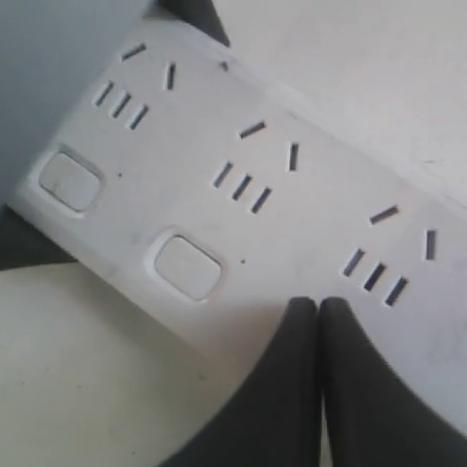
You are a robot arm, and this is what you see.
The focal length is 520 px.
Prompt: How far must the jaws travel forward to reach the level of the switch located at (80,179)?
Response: 1.6 inches

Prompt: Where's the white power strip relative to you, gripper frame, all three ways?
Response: 1.3 inches left, 1.4 inches up and 1.4 inches forward

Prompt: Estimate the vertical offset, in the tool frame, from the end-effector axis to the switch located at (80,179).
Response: 1.4 inches up

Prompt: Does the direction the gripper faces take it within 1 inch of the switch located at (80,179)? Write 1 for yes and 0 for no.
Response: 0

